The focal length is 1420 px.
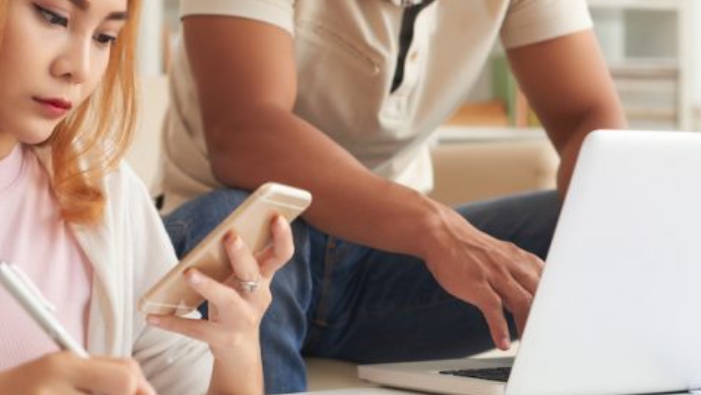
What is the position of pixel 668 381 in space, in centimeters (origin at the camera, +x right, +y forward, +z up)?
(27, 122, -16)

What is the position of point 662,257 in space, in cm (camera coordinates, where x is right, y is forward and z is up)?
(25, 112, -5)

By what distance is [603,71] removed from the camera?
2003mm

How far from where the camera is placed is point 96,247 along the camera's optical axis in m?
1.33

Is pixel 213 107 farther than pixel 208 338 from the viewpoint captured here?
Yes

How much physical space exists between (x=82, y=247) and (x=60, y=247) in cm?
4

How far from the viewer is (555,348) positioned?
3.71 ft

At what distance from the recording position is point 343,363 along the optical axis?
1859 millimetres

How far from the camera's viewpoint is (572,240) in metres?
1.07

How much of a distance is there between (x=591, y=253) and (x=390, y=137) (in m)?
0.85

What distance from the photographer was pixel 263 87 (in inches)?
65.9

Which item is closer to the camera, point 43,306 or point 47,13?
point 43,306

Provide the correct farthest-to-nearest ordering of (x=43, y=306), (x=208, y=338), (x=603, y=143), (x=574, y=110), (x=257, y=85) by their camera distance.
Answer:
(x=574, y=110) → (x=257, y=85) → (x=208, y=338) → (x=603, y=143) → (x=43, y=306)

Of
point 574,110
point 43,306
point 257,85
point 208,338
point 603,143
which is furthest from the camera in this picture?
point 574,110

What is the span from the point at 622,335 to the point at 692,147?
0.56 feet

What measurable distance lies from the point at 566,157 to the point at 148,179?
74cm

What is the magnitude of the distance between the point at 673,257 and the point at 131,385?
51cm

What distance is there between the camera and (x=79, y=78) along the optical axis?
1232 mm

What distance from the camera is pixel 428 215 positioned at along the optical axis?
4.82ft

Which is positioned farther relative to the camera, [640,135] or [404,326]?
[404,326]

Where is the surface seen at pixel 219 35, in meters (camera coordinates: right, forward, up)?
(-0.16, 1.71, 0.19)

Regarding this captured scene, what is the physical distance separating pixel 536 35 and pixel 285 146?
53 centimetres

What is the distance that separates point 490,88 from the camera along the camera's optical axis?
3874 millimetres
